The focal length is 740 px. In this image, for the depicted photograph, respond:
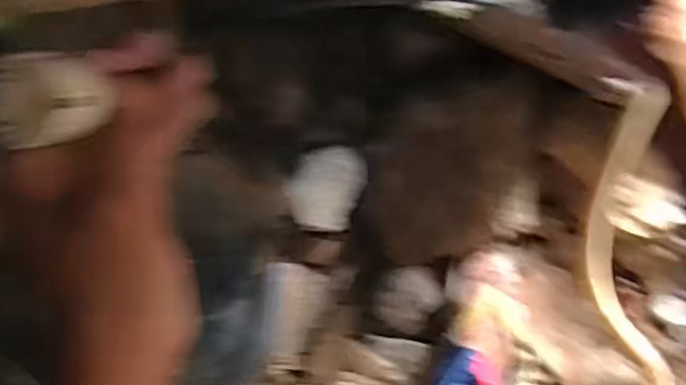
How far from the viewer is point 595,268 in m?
0.866

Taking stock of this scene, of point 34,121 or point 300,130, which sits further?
point 300,130

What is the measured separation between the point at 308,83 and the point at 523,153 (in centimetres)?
28.6

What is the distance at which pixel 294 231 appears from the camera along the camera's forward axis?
0.940 metres

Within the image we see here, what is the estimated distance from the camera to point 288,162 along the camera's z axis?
3.098 feet

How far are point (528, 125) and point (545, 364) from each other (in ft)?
1.113

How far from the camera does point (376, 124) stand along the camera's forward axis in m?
0.962

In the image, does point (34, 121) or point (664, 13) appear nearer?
point (34, 121)

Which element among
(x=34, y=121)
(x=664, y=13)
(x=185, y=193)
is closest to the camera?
(x=34, y=121)

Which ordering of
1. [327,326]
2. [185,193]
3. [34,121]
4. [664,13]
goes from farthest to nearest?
1. [327,326]
2. [185,193]
3. [664,13]
4. [34,121]

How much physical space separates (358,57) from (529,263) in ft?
1.187

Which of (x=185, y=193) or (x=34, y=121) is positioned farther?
(x=185, y=193)

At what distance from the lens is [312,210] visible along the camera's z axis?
3.060 feet

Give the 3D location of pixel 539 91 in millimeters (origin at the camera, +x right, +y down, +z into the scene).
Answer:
(239, -123, 913)

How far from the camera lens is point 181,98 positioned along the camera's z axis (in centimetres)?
35.2

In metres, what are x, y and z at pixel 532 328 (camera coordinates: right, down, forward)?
(0.254, 0.182, 1.004)

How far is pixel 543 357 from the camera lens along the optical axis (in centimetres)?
103.1

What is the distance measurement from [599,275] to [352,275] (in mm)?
312

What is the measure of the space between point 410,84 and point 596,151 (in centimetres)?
24.4

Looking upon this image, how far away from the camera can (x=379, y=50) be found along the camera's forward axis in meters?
0.924

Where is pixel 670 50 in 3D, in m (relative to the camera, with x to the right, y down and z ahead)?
(0.151, -0.066, 0.346)

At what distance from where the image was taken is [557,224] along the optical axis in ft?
3.306

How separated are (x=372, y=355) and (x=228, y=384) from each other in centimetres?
20.1
